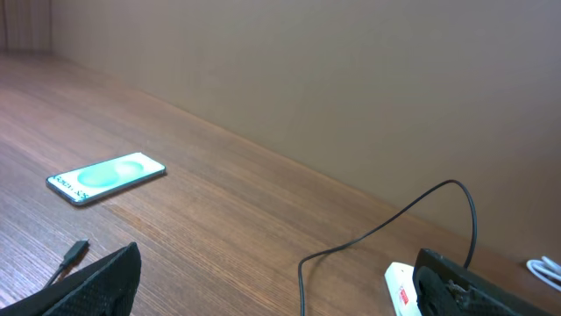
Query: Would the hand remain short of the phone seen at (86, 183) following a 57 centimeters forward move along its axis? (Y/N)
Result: N
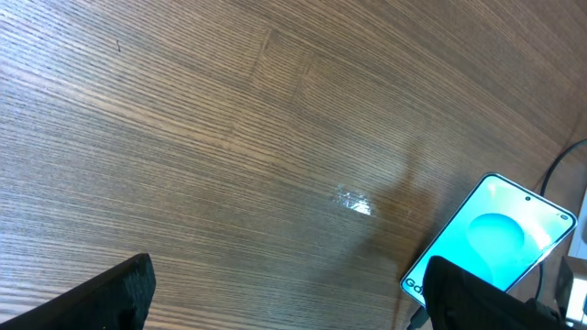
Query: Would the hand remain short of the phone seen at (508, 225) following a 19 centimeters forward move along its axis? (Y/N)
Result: N
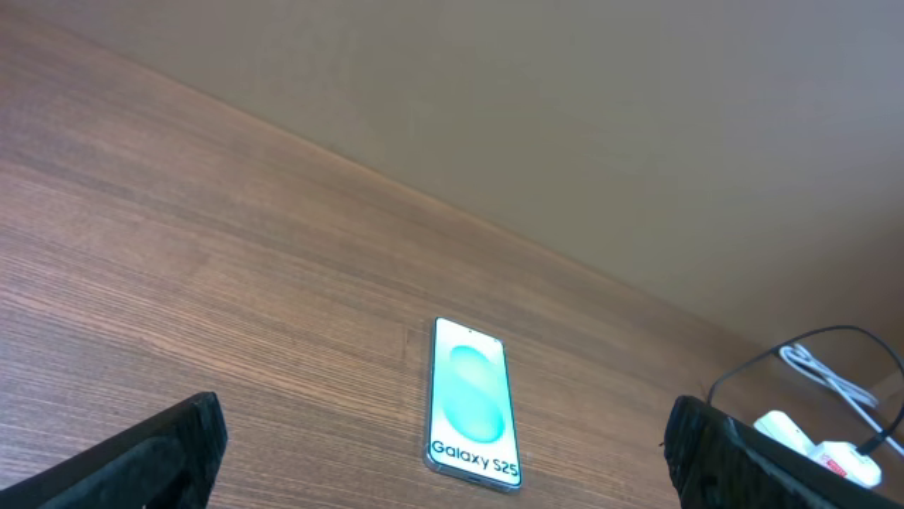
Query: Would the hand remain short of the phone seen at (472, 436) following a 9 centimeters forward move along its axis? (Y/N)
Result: Y
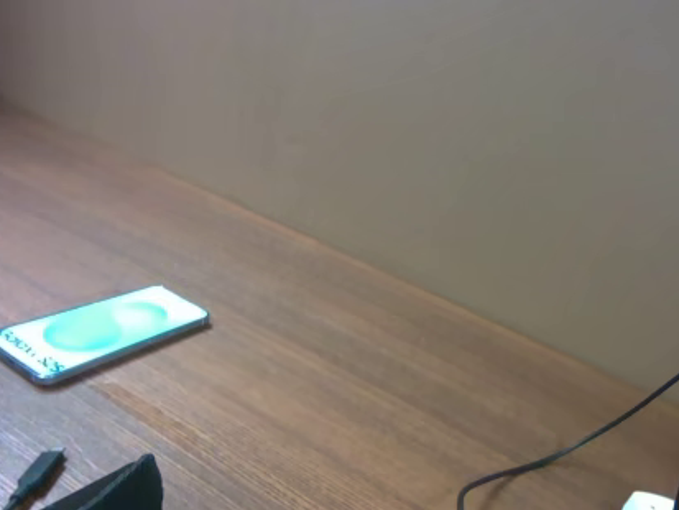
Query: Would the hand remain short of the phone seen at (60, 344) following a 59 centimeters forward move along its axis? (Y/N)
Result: N
